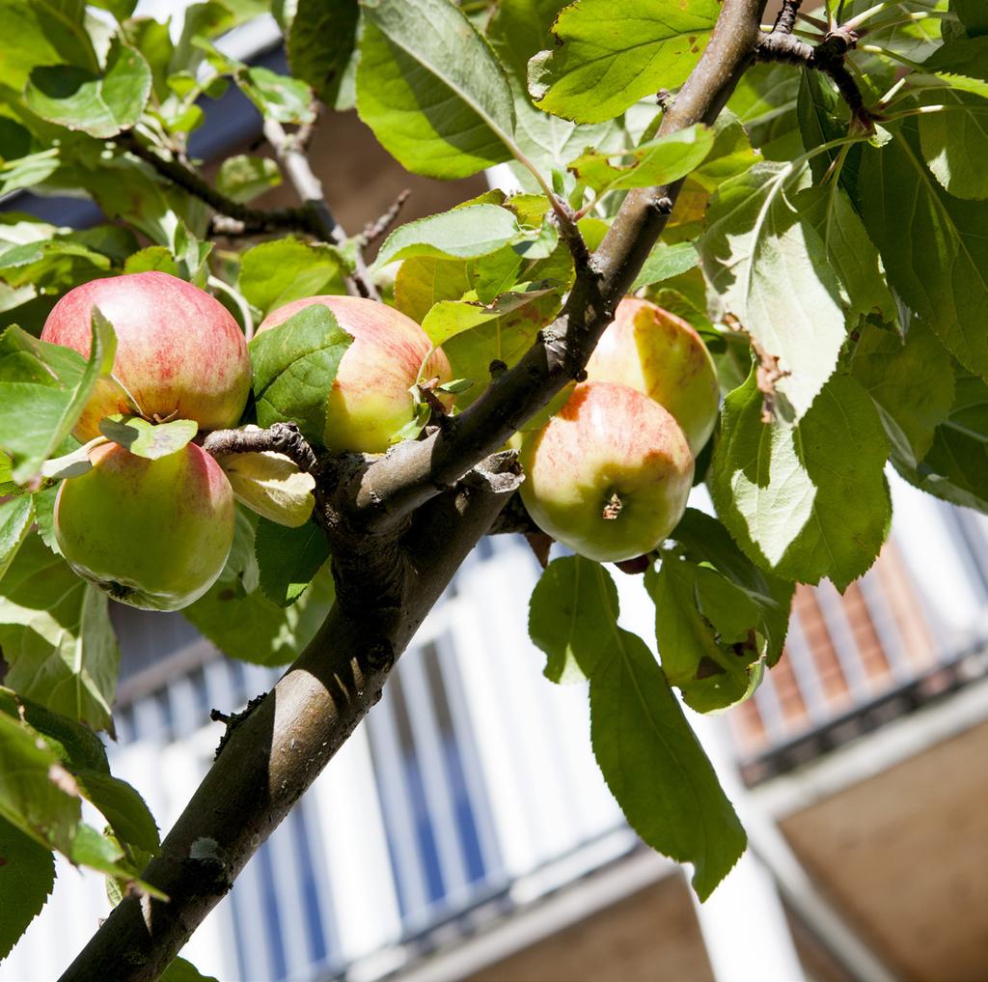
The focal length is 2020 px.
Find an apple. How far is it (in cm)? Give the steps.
Location: (158, 351)
Endpoints: (55, 303), (249, 391)
Apparent size = √((249 − 55)² + (391 − 303)²) = 213 px
True size ≈ 7.5 cm
Depth = focal length × true size / apparent size = 2020 × 7.5 / 213 = 71.1 cm
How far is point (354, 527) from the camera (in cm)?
69.4
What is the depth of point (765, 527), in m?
0.79
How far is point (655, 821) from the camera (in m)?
0.83
